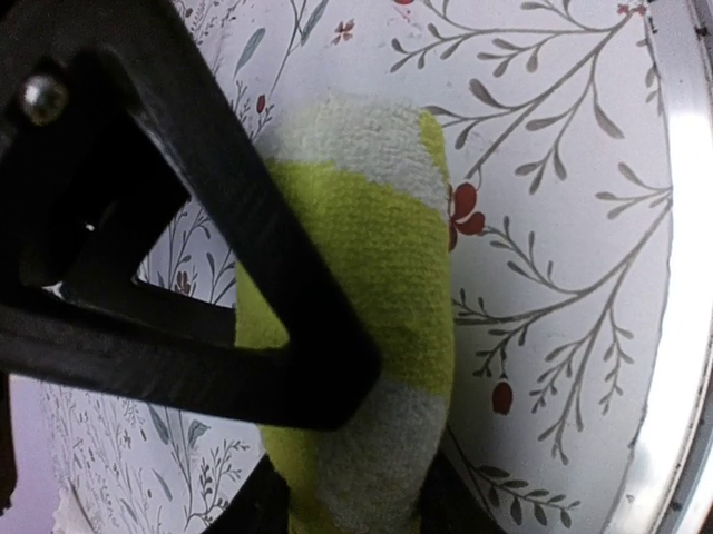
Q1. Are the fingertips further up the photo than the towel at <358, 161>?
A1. No.

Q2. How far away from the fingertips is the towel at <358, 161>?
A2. 7.5 cm.

